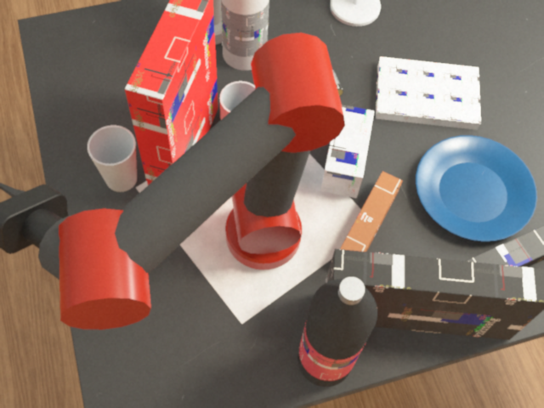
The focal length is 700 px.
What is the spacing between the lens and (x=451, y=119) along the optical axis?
1.32 m

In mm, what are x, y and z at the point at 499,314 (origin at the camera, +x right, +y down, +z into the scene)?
(339, 164, 1043)

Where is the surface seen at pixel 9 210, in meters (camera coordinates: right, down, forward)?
(-0.315, 0.008, 0.841)

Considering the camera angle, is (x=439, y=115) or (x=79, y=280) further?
(x=439, y=115)

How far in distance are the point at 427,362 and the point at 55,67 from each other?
88.7cm

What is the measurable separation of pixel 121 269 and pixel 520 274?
0.58m

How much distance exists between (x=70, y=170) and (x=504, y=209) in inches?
30.80

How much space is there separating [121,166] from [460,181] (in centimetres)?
60.5

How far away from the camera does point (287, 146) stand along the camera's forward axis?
0.87 m

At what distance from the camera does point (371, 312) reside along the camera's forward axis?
89.2 centimetres

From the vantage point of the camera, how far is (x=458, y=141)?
4.258 ft

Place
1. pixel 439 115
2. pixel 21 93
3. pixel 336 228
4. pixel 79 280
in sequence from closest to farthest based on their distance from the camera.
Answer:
pixel 79 280, pixel 336 228, pixel 439 115, pixel 21 93

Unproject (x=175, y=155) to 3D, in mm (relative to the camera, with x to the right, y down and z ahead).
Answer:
(-156, -79, 1129)

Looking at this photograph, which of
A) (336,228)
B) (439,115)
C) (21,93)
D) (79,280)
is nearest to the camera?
(79,280)

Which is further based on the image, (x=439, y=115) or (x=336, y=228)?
(x=439, y=115)

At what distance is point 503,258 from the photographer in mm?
1170

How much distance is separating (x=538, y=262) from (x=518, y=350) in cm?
80.6

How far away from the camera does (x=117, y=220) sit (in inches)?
31.21

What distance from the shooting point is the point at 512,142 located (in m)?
1.33

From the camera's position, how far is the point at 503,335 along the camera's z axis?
112.5 cm

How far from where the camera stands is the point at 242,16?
1.25m

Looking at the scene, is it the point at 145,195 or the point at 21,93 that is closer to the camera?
the point at 145,195

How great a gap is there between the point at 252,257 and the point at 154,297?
174 mm
